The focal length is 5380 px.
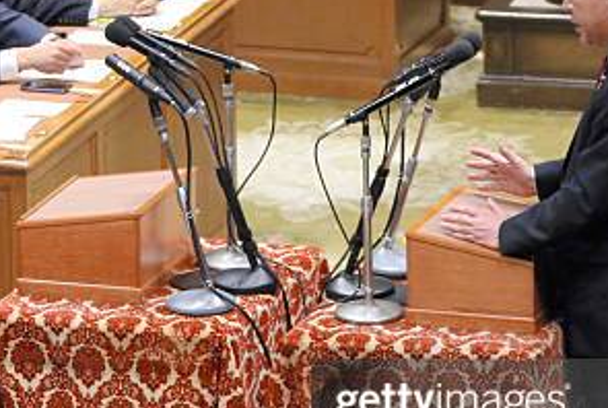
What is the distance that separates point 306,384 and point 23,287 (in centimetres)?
87

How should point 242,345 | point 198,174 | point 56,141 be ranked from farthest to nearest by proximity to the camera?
point 198,174 → point 56,141 → point 242,345

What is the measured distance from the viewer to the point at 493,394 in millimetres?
11381

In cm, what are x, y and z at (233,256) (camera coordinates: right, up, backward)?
(-16, -12, -1222)

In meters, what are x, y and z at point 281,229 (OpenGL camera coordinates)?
(-0.07, -0.08, -17.47)

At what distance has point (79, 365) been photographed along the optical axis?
1165 centimetres

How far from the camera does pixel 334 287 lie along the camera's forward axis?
12.1 metres

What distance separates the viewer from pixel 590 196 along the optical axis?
37.9 feet

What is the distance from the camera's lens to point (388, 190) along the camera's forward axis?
1839cm

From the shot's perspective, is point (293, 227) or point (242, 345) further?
point (293, 227)

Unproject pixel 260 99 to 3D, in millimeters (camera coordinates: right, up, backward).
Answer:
(-164, 395, -20415)

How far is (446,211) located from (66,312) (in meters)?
0.89

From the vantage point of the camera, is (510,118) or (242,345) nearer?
(242,345)

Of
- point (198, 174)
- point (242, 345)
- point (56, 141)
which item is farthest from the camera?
point (198, 174)

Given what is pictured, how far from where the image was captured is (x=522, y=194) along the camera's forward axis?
12146mm

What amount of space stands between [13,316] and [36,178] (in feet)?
7.75

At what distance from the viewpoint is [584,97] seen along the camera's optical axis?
64.4 feet

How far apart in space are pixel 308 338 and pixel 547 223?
1.91 ft

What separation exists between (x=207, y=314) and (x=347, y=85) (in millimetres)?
8679

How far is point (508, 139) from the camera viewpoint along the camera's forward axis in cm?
1909

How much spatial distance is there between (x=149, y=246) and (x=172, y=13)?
468cm

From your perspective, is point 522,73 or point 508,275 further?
point 522,73

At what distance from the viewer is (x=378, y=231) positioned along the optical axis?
16680 millimetres
